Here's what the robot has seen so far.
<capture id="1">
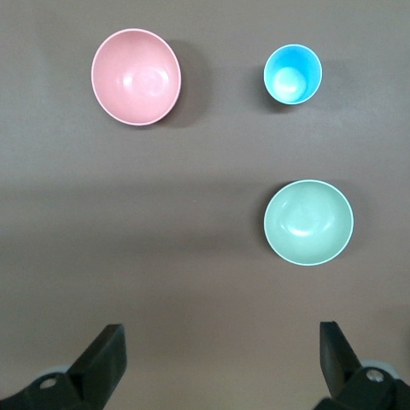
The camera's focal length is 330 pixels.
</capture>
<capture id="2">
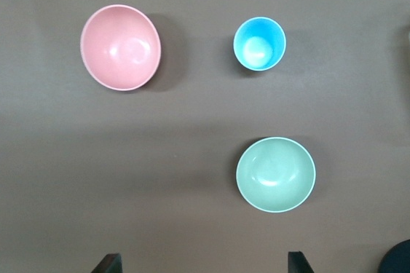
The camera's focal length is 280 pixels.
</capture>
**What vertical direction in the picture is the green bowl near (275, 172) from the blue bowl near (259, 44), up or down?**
Down.

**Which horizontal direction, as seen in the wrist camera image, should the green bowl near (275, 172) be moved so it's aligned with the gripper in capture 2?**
Left.

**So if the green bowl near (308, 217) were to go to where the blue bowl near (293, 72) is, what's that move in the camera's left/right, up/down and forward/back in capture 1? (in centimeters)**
Left 3.1 centimetres, up 22.4 centimetres, back 4.2 centimetres.

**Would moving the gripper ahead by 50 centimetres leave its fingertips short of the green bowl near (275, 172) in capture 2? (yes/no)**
No.

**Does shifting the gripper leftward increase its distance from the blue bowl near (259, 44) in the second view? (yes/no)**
Yes.

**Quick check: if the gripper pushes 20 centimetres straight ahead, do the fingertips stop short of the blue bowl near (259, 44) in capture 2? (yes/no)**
Yes.

